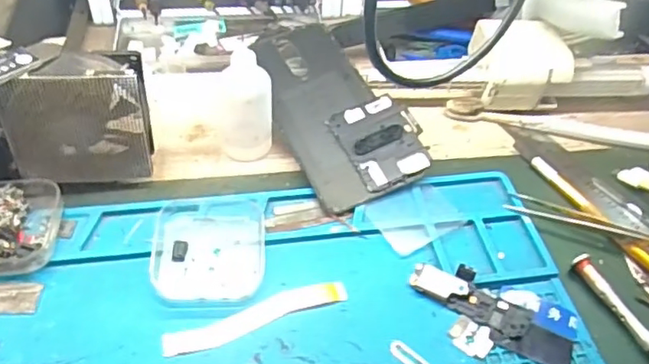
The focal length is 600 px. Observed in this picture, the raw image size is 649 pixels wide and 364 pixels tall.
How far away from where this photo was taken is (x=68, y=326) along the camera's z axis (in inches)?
12.71

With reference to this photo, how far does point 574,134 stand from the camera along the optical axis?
1.510ft

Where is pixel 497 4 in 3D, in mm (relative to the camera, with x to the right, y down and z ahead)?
(147, -151, 510)

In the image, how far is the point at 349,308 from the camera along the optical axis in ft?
1.113

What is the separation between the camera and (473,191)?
402 millimetres

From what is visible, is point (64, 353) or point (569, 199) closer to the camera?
point (64, 353)

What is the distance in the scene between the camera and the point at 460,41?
1.688 feet

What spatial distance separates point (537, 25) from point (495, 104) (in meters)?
0.075

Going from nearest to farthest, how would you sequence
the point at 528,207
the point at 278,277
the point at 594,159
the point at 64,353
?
the point at 64,353
the point at 278,277
the point at 528,207
the point at 594,159

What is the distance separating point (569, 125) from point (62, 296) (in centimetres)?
37.6

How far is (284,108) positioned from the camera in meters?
0.427

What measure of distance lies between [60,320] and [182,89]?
210 millimetres

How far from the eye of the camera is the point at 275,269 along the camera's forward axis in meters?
0.351

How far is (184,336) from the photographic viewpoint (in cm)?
31.9

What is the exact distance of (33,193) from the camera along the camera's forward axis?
0.370 metres

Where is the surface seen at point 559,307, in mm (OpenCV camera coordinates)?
(135, 72, 345)

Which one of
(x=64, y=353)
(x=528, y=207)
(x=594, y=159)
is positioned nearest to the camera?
(x=64, y=353)

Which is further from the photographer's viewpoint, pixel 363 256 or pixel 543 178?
pixel 543 178

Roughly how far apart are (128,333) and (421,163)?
0.685ft

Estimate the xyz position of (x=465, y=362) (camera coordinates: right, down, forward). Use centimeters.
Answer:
(7.5, 9.5, 31.8)

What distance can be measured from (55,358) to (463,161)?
0.951 ft

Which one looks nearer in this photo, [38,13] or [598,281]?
[598,281]

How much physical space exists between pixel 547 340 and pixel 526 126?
190 mm
